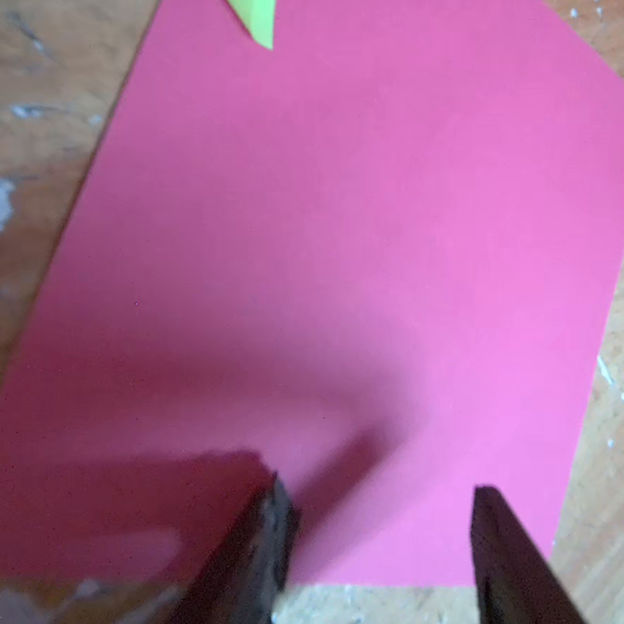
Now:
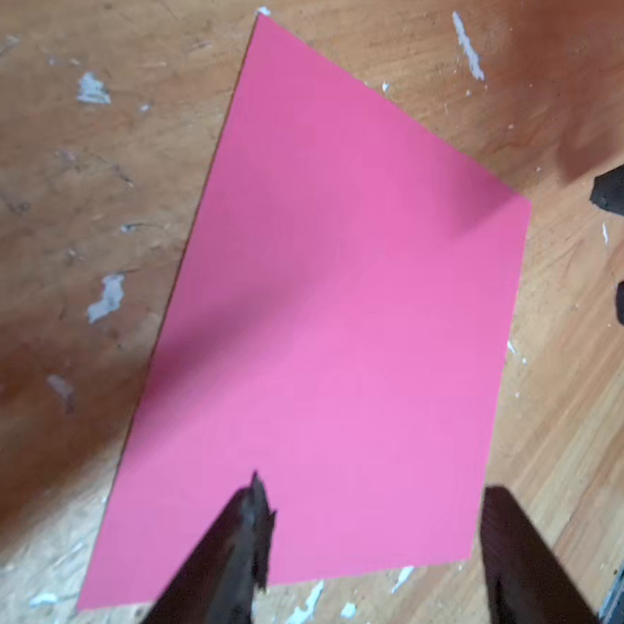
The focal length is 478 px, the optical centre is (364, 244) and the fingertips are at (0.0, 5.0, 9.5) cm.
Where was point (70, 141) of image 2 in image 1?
out of view
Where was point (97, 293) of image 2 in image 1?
out of view
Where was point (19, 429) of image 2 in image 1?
out of view
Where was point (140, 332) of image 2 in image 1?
[32, 274]
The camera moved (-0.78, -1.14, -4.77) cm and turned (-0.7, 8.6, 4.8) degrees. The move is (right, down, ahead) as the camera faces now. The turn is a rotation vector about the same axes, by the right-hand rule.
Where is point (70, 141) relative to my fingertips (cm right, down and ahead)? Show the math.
Same point in image 1: out of view, so can't triangulate
Depth ≈ 10.4 cm
Right of the camera = (x − centre x) × depth / focal length = (70 − 364) × 10.4 / 478 = -6.4 cm
Down from the camera = (y − centre y) × depth / focal length = (141 − 244) × 10.4 / 478 = -2.2 cm
Offset = (right, down, depth) − fingertips = (-6.4, -2.2, 10.4) − (0.0, 5.0, 9.5) = (-6.4, -7.2, 0.9) cm
Between the fingers? no
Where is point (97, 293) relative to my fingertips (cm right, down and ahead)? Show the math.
Same point in image 1: out of view, so can't triangulate
Depth ≈ 10.7 cm
Right of the camera = (x − centre x) × depth / focal length = (97 − 364) × 10.7 / 478 = -6.0 cm
Down from the camera = (y − centre y) × depth / focal length = (293 − 244) × 10.7 / 478 = 1.1 cm
Offset = (right, down, depth) − fingertips = (-6.0, 1.1, 10.7) − (0.0, 5.0, 9.5) = (-6.0, -3.9, 1.2) cm
Between the fingers? no
